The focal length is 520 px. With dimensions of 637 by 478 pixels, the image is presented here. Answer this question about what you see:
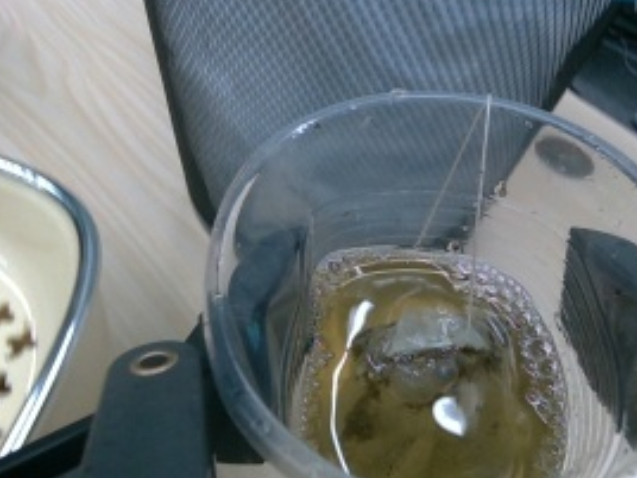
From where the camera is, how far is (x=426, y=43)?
0.517 feet

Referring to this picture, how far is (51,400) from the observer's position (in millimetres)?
119

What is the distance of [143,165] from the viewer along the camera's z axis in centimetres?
33.5

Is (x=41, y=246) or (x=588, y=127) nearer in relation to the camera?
(x=41, y=246)

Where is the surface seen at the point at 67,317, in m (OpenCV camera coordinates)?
(-0.056, 0.018, 0.126)

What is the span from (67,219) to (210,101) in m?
0.090

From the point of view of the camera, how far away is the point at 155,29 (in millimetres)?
225

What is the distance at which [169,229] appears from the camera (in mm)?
308

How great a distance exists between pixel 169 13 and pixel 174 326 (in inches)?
5.80

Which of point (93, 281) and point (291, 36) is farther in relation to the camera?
point (291, 36)

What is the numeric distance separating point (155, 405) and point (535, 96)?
0.636 ft

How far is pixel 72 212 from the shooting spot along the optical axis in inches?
5.68

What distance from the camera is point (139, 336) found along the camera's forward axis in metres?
0.267

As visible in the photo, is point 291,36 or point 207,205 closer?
point 291,36

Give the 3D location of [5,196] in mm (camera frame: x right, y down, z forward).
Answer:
(-84, -12, 153)

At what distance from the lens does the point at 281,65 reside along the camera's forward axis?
0.576 ft

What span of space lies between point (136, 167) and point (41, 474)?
28.6 cm

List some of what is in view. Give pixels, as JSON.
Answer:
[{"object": "cup", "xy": [431, 372]}]
